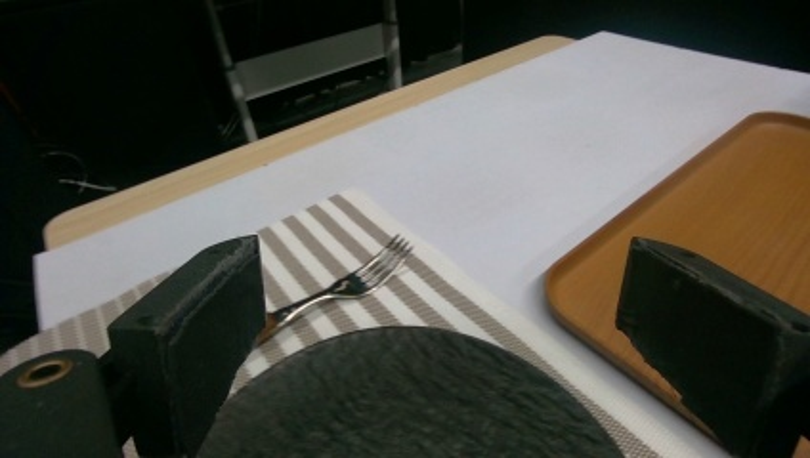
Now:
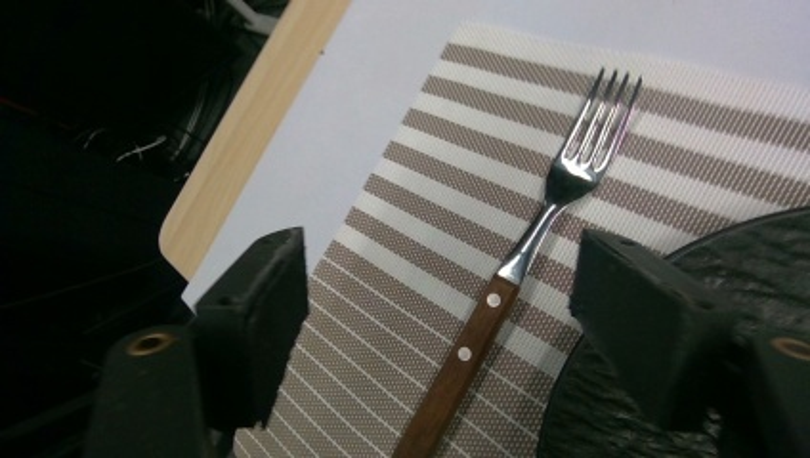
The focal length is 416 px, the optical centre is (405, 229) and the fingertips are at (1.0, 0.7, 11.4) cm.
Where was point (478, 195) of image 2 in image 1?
[294, 274]
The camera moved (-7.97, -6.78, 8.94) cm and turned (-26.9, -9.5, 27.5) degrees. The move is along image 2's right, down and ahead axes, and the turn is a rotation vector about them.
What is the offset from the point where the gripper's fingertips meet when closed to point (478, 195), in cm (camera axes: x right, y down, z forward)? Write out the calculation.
In image 1: (294, 274)
Lens distortion: small
Without the rotation = (294, 274) rotated by (26.9, 9.5, -27.5) degrees = (348, 112)
Shift in x = 348 - 478 = -130 px
Pixels from centre = 348 - 405 = -57 px
Depth = (focal length * move right - pixels from centre * move ahead) / shift = (416 * (-7.97) - (-57) * 8.94) / (-130) = (-3315.52 - (-509.58)) / (-130) = -2805.94 / (-130) = 21.6 cm
Right of the camera = (x - centre x) * depth / focal length = (478 - 405) * 21.6 / 416 = 3.8 cm
Down from the camera = (y - centre y) * depth / focal length = (195 - 229) * 21.6 / 416 = -1.8 cm
From the fingertips = (right, down, depth) - fingertips = (3.8, -1.8, 21.6) - (1.0, 0.7, 11.4) = (2.8, -2.5, 10.2) cm
Between the fingers? no
